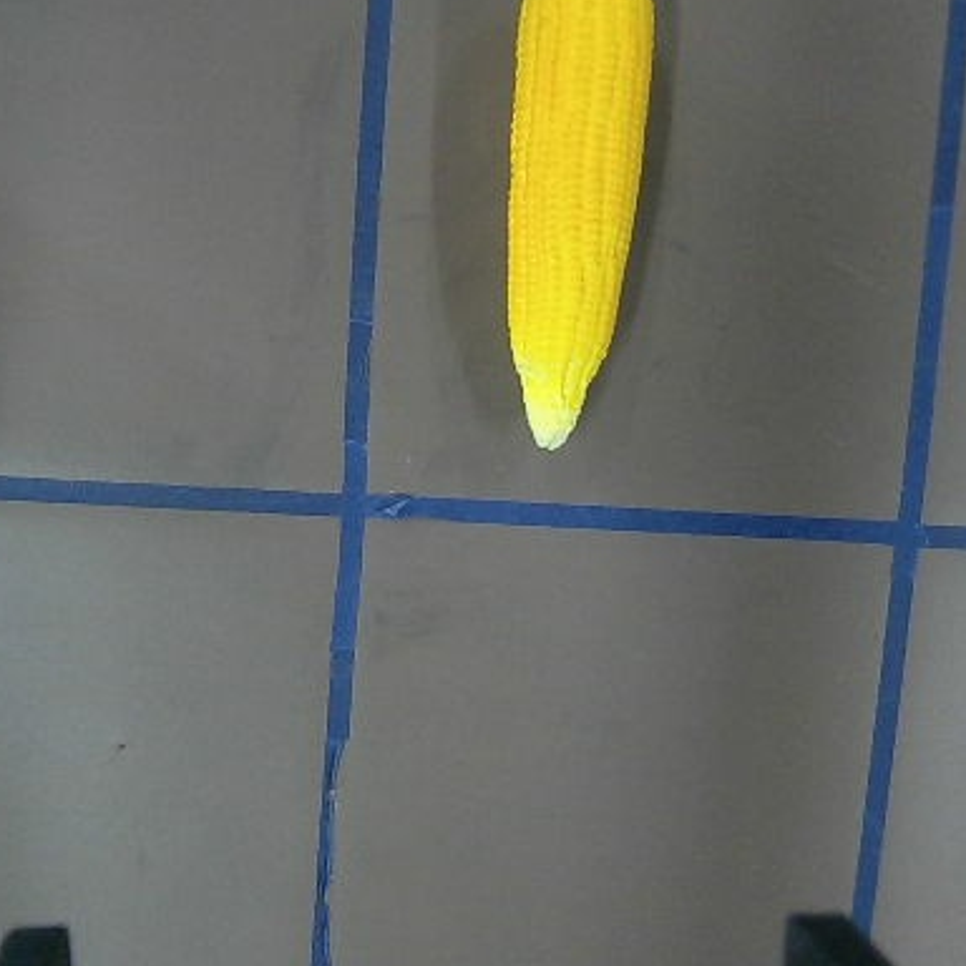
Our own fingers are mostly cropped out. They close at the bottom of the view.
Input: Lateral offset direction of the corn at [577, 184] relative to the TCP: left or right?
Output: right
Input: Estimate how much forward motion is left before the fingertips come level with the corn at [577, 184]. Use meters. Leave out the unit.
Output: 0.292
